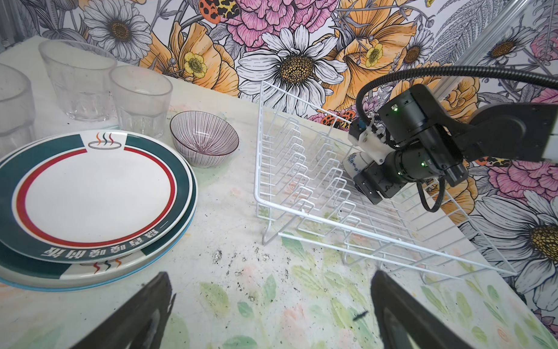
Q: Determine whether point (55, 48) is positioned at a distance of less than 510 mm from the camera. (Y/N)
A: Y
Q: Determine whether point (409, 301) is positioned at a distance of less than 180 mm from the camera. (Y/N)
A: Y
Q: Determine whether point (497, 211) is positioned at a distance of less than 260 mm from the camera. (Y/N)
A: N
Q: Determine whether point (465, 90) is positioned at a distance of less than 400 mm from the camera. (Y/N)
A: N
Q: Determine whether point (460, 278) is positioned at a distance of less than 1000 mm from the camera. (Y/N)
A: Y
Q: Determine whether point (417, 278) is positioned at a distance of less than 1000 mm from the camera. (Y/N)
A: Y
